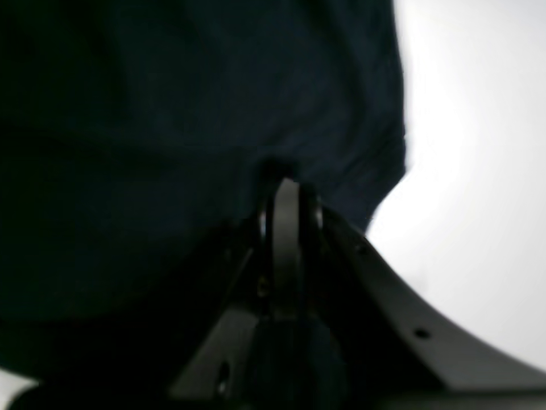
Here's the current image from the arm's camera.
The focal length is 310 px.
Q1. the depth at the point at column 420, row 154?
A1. Depth: 0.210 m.

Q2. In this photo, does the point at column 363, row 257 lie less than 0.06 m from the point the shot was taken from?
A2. nope

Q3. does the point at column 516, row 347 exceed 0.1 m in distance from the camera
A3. yep

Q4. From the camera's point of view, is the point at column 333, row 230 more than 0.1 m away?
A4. nope

